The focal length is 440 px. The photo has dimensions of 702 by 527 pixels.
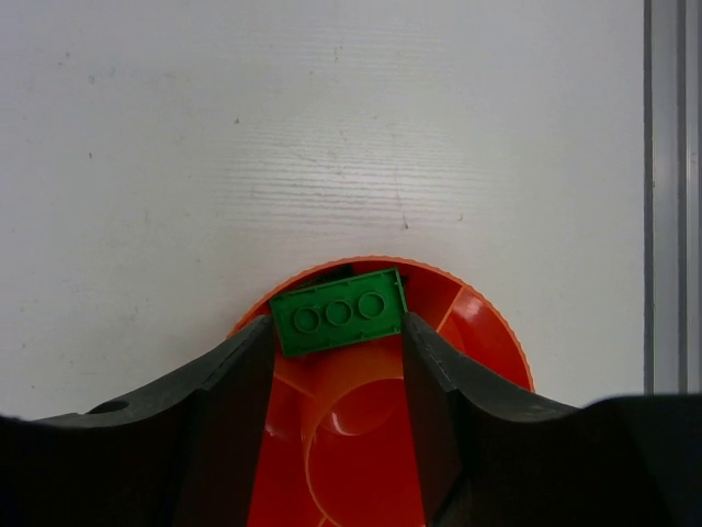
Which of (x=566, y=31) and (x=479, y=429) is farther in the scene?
(x=566, y=31)

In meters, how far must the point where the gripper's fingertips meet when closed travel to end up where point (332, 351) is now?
0.066

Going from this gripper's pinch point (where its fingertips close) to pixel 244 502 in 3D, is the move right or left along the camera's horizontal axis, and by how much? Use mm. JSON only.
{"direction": "left", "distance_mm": 21}

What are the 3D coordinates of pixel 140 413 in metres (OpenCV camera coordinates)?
(-0.034, 0.024, 0.069)

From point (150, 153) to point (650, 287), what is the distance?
0.365m

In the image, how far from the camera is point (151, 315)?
0.258 m

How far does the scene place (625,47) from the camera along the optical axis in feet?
0.998

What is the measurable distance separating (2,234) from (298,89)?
0.191 metres

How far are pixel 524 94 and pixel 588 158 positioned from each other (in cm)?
6.4

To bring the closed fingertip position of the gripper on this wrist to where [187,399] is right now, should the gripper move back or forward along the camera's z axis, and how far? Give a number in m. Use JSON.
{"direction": "back", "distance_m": 0.071}

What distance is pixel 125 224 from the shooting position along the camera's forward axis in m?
0.254

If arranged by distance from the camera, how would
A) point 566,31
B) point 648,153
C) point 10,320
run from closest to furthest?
point 10,320 < point 566,31 < point 648,153

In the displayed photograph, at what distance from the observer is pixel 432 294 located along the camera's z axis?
0.198 meters

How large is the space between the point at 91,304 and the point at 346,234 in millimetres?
157

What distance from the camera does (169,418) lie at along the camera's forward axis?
0.065m

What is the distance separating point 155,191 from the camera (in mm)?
257

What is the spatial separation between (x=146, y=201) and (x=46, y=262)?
66 mm

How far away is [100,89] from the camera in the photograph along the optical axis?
25.1cm

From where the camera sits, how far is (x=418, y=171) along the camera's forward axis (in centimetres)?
28.1

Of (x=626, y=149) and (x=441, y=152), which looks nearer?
(x=441, y=152)

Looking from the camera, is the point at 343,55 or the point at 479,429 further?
the point at 343,55

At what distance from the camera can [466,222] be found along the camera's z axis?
0.942 ft

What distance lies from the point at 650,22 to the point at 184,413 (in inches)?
15.84

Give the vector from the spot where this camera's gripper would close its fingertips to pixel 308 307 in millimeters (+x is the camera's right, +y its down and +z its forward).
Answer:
(-16, 0, 57)

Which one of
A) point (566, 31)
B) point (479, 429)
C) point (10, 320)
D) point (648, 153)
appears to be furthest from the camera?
point (648, 153)

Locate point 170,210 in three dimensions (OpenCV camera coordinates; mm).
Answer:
(-109, -34, 258)

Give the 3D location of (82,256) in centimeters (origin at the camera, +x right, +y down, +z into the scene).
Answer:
(-15.8, -0.6, 25.1)
